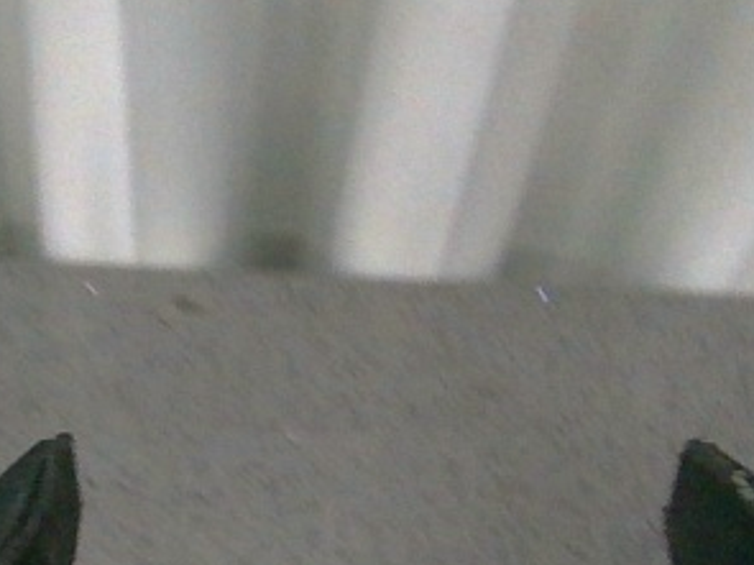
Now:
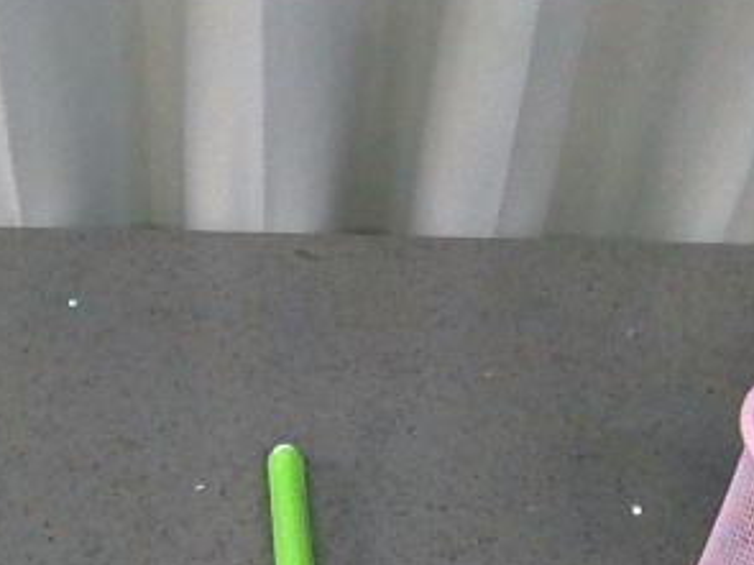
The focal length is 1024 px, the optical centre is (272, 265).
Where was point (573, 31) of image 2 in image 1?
[556, 31]
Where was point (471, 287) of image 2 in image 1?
[399, 361]
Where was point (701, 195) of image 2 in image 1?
[708, 226]
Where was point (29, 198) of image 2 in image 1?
out of view
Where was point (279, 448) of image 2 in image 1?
out of view
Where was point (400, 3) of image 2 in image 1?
out of view
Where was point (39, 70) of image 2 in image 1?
out of view
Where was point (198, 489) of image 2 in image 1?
out of view
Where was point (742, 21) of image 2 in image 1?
out of view
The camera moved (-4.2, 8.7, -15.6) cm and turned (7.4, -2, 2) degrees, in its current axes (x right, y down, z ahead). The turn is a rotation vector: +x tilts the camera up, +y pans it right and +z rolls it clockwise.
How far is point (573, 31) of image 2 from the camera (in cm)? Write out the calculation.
Match in image 1: (556, 31)
Lens distortion: small
Without the rotation = (556, 31) rotated by (-7.4, 2, -2) degrees = (582, 155)
Parallax in y = 155 - 31 = 124 px
Pixels from centre = 155 - 265 = -110 px
Depth = (focal length · move down - pixels from centre · move ahead) / parallax = (1024 · 8.7 - (-110) · (-15.6)) / 124 = (8908.8 - 1716) / 124 = 7192.8 / 124 = 58.0 cm
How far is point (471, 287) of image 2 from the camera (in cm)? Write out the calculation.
Match in image 1: (399, 361)
Lens distortion: small
Without the rotation = (399, 361) rotated by (-7.4, 2, -2) degrees = (444, 492)
Parallax in y = 492 - 287 = 205 px
Pixels from centre = 492 - 265 = 227 px
Depth = (focal length · move down - pixels from centre · move ahead) / parallax = (1024 · 8.7 - 227 · (-15.6)) / 205 = (8908.8 - (-3541.2)) / 205 = 12450 / 205 = 60.7 cm
